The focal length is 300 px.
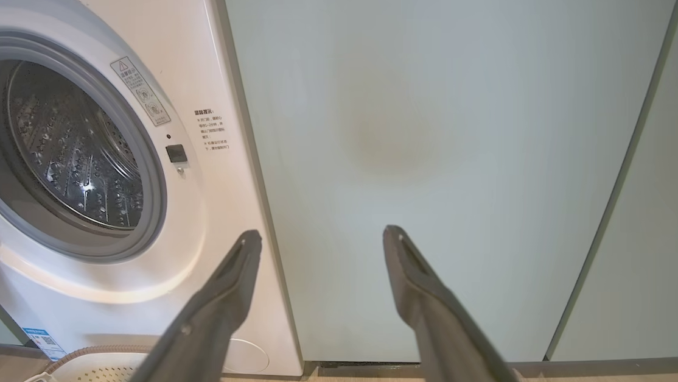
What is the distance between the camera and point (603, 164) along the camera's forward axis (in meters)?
0.35

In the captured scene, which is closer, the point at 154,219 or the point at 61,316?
the point at 154,219

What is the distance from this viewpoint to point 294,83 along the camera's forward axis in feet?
1.03

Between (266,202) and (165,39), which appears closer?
(165,39)

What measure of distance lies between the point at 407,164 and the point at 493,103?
107 millimetres

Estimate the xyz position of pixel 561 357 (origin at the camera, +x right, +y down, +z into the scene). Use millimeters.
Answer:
(378, 283, 504)

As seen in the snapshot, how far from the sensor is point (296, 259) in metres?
0.42

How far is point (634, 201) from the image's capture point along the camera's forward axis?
366 millimetres

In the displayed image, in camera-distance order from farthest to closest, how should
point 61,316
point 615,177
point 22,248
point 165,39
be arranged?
point 61,316 → point 22,248 → point 615,177 → point 165,39

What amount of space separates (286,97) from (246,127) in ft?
0.20

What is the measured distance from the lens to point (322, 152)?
1.140ft

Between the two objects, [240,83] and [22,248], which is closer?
[240,83]

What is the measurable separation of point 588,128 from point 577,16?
0.12m

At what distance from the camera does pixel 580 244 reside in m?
0.40

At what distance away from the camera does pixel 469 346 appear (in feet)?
0.22

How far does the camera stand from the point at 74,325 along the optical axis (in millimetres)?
537

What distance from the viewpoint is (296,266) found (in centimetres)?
42.8

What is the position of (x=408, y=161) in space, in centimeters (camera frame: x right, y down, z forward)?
(8.0, -3.4, 35.0)

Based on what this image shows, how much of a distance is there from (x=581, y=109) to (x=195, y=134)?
421 millimetres

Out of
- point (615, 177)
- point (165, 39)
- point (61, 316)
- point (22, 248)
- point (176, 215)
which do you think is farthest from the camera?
point (61, 316)

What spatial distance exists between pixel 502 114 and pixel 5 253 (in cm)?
79.6

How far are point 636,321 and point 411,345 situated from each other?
1.144 ft

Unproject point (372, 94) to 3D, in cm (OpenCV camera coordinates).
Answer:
(3.4, -10.1, 31.7)
